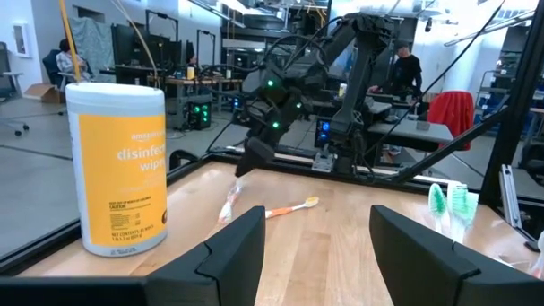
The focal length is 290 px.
Compute the left/right, up/down and forward/back components of the move to the white lid, in the hand frame. Reply in plain English.
The arm brings its fingertips to the white lid by translating the gripper 8 inches left, 1 inch up and 9 inches forward.
